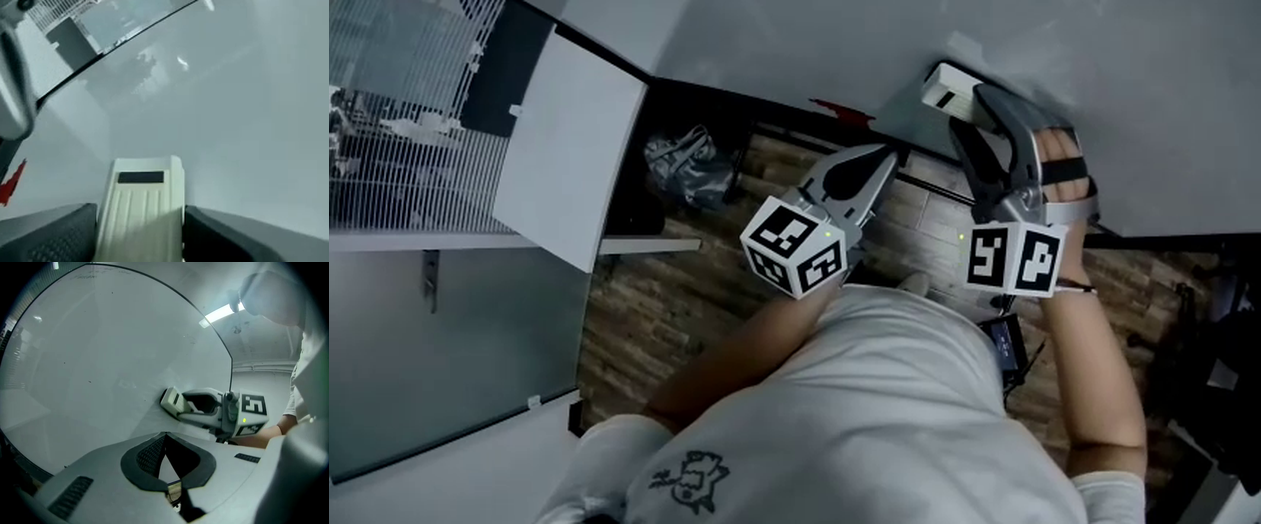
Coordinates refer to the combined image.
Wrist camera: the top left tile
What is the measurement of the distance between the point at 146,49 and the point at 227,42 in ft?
0.81

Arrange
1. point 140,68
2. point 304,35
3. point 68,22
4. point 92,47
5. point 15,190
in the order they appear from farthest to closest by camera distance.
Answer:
point 92,47 > point 68,22 > point 140,68 > point 15,190 > point 304,35

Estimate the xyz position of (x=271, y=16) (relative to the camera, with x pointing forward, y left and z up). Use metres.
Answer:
(0.274, -0.199, 0.203)

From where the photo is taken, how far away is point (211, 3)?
51.6 centimetres

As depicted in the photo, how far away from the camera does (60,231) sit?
0.06 metres

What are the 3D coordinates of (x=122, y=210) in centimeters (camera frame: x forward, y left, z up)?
(10.0, 2.4, -4.7)

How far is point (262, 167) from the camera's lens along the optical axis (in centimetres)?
12.7

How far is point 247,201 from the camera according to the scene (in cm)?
11.6

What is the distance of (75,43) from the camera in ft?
3.67

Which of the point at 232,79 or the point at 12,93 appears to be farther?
the point at 232,79

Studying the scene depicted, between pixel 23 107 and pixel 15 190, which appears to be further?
pixel 15 190

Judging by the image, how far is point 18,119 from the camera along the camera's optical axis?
0.10 m

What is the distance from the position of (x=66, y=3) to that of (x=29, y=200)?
1364 millimetres

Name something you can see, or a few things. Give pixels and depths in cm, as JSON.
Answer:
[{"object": "eraser", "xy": [145, 210], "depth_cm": 10.0}]

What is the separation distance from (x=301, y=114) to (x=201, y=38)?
0.880 ft

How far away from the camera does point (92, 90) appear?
1.440 feet

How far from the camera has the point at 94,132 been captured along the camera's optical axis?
281 millimetres

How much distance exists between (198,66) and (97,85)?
291 millimetres
